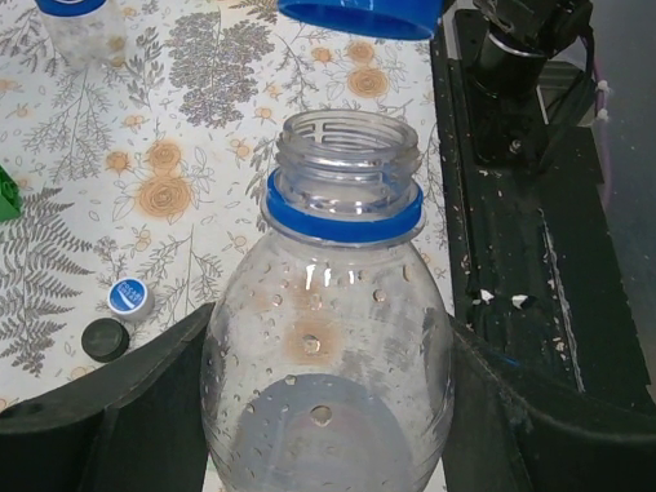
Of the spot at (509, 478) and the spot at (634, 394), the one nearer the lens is the spot at (509, 478).
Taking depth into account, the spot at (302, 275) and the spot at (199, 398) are 4.7 cm apart.
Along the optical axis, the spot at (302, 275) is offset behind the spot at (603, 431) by 3.0 cm.
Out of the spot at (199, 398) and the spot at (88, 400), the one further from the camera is the spot at (199, 398).
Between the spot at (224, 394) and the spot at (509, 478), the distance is 5.7 cm.
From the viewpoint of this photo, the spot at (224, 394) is 10.4 cm away.
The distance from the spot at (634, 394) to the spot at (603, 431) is 36.2 cm.
